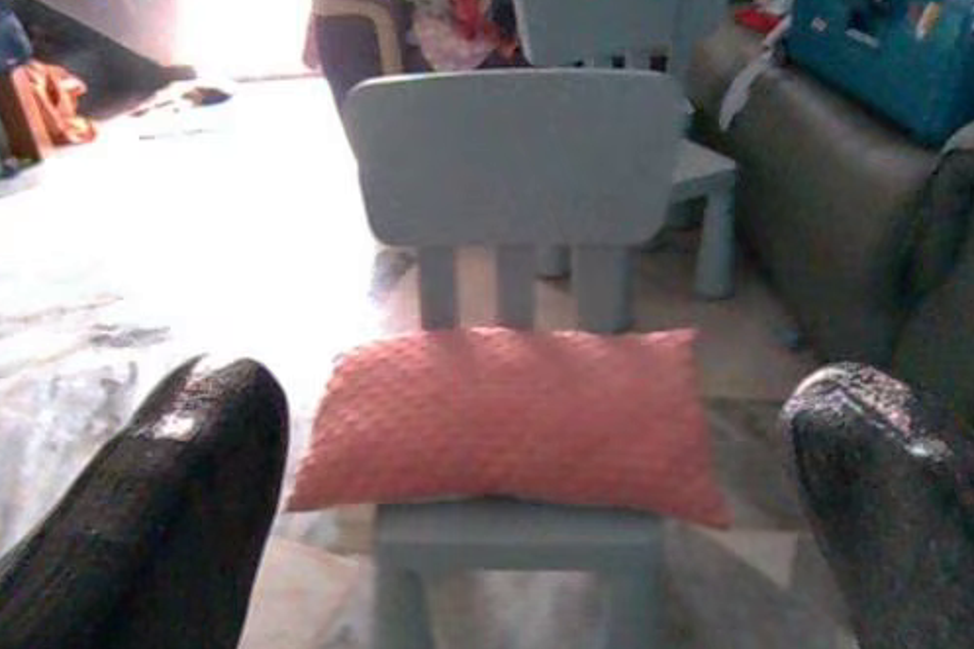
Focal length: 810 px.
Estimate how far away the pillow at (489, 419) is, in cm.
82.0
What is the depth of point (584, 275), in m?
0.919
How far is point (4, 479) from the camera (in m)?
1.308
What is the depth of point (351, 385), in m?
0.861
